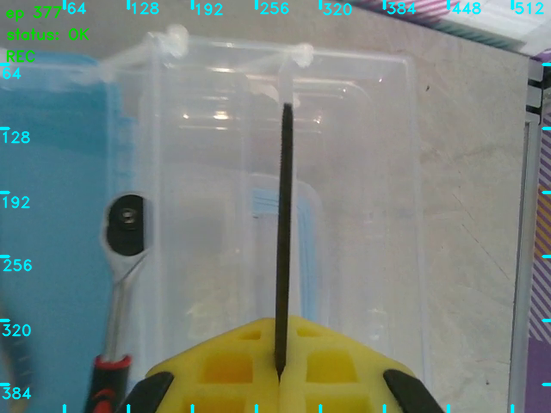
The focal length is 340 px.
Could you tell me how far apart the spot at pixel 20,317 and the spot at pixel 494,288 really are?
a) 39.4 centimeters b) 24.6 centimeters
a

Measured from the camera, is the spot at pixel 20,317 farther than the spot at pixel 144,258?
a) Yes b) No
a

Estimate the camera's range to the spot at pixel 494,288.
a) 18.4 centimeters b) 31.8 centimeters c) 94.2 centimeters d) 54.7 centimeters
b

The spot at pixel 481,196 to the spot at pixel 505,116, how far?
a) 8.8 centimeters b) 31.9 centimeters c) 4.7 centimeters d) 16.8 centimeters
a

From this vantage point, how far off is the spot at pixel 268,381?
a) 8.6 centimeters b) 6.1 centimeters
b

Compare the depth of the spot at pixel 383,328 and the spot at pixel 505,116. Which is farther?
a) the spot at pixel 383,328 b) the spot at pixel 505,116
b

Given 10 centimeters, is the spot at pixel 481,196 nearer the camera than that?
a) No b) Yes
a

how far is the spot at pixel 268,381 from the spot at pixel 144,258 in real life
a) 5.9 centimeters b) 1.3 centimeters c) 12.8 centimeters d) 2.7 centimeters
c

